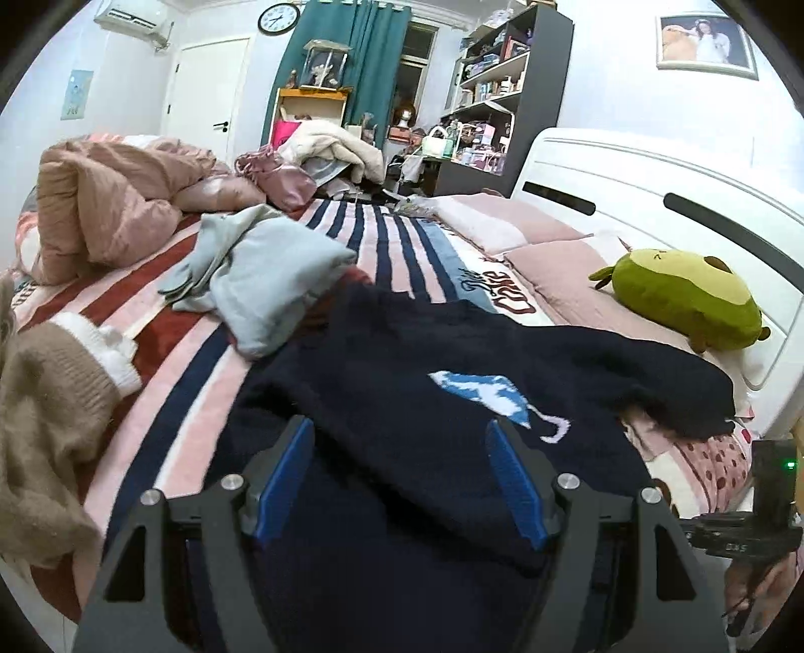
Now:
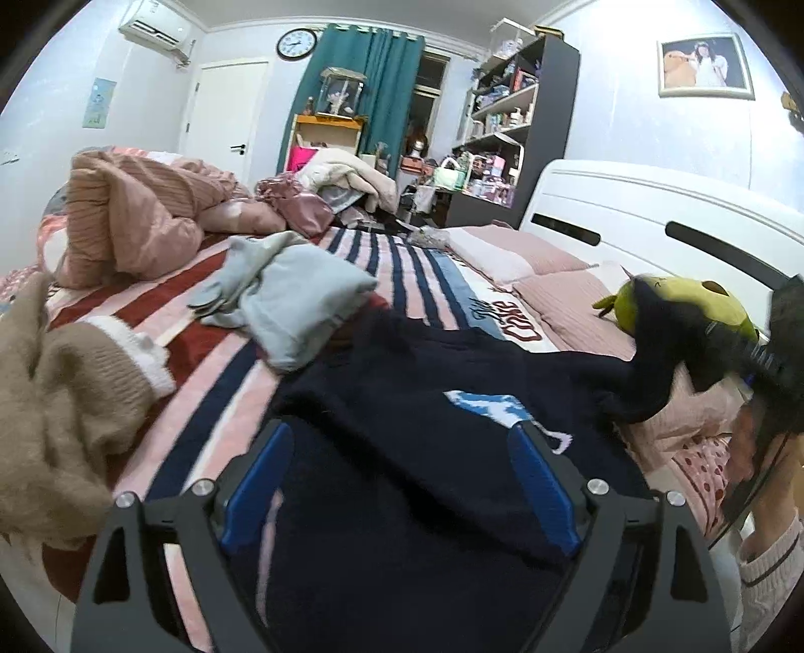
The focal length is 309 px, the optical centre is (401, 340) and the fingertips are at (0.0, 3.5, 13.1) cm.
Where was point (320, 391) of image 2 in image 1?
[290, 380]
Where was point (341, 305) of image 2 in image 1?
[314, 281]
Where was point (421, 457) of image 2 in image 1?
[400, 453]
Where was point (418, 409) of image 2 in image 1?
[398, 395]
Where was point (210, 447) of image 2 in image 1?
[177, 446]
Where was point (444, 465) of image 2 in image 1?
[427, 462]
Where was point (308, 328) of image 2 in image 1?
[278, 308]
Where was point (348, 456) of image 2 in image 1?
[320, 454]
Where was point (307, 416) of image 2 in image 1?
[275, 409]
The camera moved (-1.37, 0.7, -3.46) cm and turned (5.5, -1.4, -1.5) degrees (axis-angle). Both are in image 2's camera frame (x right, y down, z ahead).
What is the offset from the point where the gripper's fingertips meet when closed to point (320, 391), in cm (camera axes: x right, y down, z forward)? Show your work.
Match in image 1: (290, 380)
Lens distortion: too large to triangulate
Estimated depth ≈ 26.7 cm
Right of the camera ≈ -7.2 cm
Down from the camera ≈ 4.6 cm
From the fingertips = (right, down, depth) - fingertips = (-7.2, 4.6, 26.7) - (0.0, 3.5, 13.1) = (-7.2, 1.1, 13.6) cm
Between the fingers? no
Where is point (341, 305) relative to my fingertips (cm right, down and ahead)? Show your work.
Match in image 1: (314, 281)
Lens distortion: too large to triangulate
Estimated depth ≈ 37.8 cm
Right of the camera = (x - centre x) × depth / focal length = (341 - 401) × 37.8 / 309 = -7.3 cm
Down from the camera = (y - centre y) × depth / focal length = (305 - 340) × 37.8 / 309 = -4.3 cm
From the fingertips = (right, down, depth) - fingertips = (-7.3, -4.3, 37.8) - (0.0, 3.5, 13.1) = (-7.3, -7.8, 24.7) cm
Between the fingers? no
